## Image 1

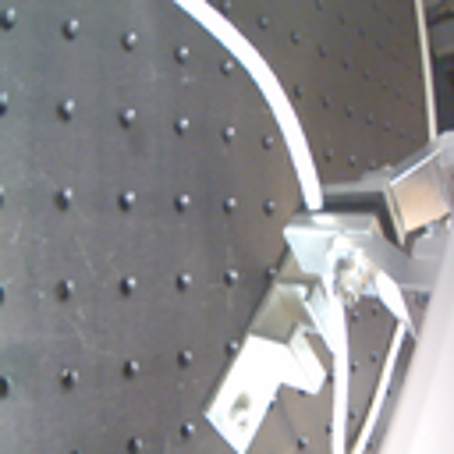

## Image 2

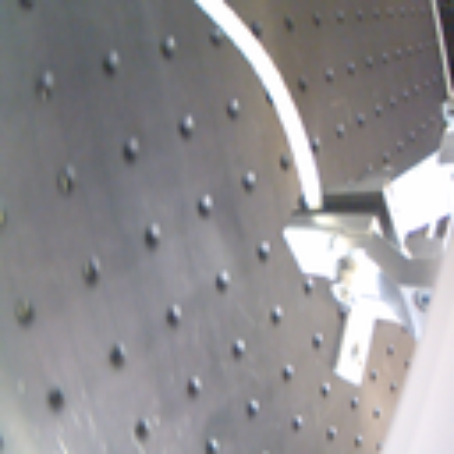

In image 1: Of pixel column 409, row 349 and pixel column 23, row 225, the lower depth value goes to pixel column 23, row 225.
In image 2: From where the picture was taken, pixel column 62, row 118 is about 11.5 cm away.
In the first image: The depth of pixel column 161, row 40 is 15.2 cm.
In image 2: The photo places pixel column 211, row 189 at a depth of 15.2 cm.
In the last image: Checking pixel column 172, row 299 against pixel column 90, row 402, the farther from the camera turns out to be pixel column 172, row 299.
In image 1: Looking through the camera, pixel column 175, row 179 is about 15.5 cm away.
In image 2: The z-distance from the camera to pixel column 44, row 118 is 11.1 cm.
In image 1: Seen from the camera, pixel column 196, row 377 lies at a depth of 15.9 cm.
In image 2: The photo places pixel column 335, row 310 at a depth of 20.4 cm.
